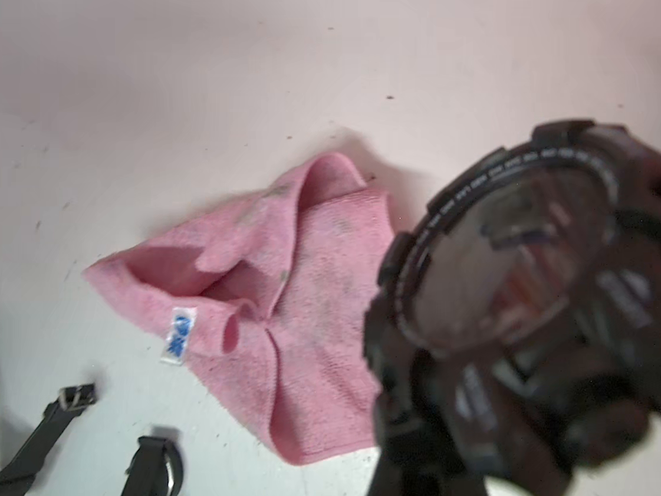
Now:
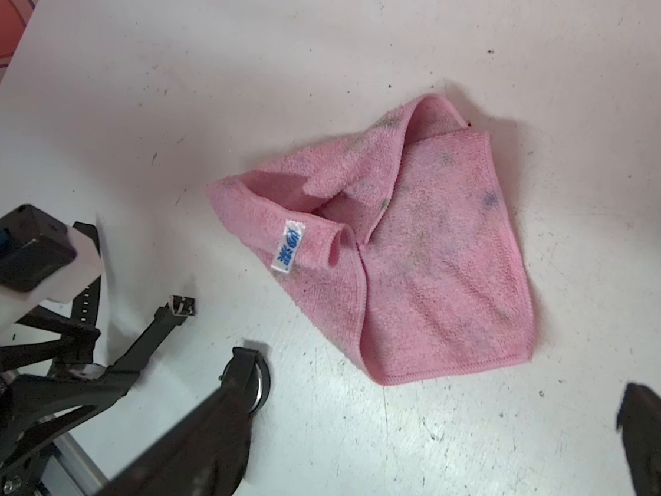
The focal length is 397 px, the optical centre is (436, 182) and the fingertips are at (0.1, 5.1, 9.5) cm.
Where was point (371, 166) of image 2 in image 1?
[266, 235]
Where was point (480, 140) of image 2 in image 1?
[377, 203]
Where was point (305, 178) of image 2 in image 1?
[199, 251]
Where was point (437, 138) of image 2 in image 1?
[334, 202]
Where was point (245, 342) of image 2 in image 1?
[153, 428]
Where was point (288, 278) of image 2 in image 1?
[189, 359]
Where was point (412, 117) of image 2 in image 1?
[305, 182]
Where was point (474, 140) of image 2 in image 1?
[371, 204]
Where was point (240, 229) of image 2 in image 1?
[128, 314]
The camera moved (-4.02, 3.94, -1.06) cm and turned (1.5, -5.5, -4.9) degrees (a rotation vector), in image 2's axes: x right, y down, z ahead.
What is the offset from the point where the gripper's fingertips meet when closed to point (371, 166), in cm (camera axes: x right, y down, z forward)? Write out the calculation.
Same point in image 1: (266, 235)
Lens distortion: small
Without the rotation = (266, 235) rotated by (-1.5, 5.5, 4.9) degrees = (305, 231)
Shift in x = 305 - 371 = -66 px
Pixels from centre = 305 - 436 = -131 px
Depth = (focal length · move right - pixels from centre · move ahead) / shift = (397 · (-4.02) - (-131) · (-1.06)) / (-66) = (-1595.94 - 138.86) / (-66) = -1734.8 / (-66) = 26.3 cm
Right of the camera = (x - centre x) · depth / focal length = (371 - 436) · 26.3 / 397 = -4.3 cm
Down from the camera = (y - centre y) · depth / focal length = (166 - 182) · 26.3 / 397 = -1.1 cm
From the fingertips = (right, down, depth) - fingertips = (-4.3, -1.1, 26.3) - (0.1, 5.1, 9.5) = (-4.4, -6.2, 16.8) cm
Between the fingers? no
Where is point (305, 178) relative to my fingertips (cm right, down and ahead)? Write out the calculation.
Same point in image 1: (199, 251)
Lens distortion: small
Without the rotation = (199, 251) rotated by (-1.5, 5.5, 4.9) degrees = (242, 240)
Shift in x = 242 - 305 = -63 px
Pixels from centre = 242 - 436 = -194 px
Depth = (focal length · move right - pixels from centre · move ahead) / shift = (397 · (-4.02) - (-194) · (-1.06)) / (-63) = (-1595.94 - 205.64) / (-63) = -1801.58 / (-63) = 28.6 cm
Right of the camera = (x - centre x) · depth / focal length = (305 - 436) · 28.6 / 397 = -9.4 cm
Down from the camera = (y - centre y) · depth / focal length = (178 - 182) · 28.6 / 397 = -0.3 cm
From the fingertips = (right, down, depth) - fingertips = (-9.4, -0.3, 28.6) - (0.1, 5.1, 9.5) = (-9.5, -5.4, 19.1) cm
Between the fingers? no
